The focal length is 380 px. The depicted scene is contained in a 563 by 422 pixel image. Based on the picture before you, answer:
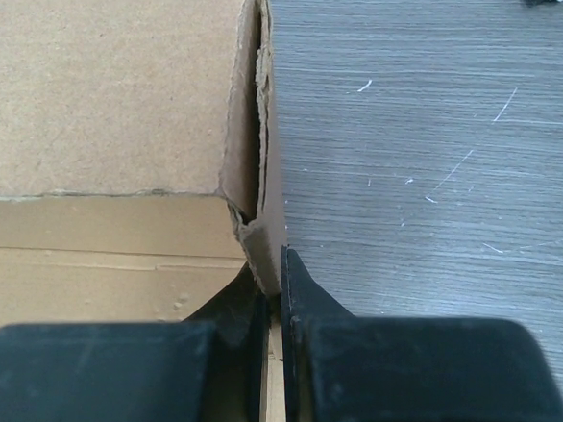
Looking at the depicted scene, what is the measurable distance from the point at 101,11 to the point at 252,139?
44 mm

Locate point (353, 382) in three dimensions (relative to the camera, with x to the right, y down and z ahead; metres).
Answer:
(0.006, 0.015, 0.032)

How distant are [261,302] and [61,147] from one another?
0.061 metres

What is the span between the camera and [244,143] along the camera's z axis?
0.077 m

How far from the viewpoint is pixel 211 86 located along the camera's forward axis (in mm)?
71

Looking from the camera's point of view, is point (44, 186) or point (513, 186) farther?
point (513, 186)

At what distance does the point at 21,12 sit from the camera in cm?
8.5

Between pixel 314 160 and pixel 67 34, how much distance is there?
188mm

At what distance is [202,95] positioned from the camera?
7.0 cm

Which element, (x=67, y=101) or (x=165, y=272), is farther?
(x=165, y=272)

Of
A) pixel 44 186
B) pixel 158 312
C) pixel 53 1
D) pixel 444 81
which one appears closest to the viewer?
pixel 44 186

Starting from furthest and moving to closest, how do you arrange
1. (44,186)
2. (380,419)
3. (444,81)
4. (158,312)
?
(444,81)
(158,312)
(44,186)
(380,419)

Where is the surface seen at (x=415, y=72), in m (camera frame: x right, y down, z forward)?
(0.092, -0.095, 0.257)

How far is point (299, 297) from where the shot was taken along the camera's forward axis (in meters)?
0.093

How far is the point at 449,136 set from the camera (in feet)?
0.815

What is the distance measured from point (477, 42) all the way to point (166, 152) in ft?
0.875

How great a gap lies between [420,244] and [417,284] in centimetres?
2.5

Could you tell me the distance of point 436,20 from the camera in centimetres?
26.1

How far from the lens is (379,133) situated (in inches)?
9.98

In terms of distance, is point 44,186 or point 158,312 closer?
point 44,186

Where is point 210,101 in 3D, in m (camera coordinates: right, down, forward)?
(-0.013, -0.020, 0.069)

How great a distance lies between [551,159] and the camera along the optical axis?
9.44 inches
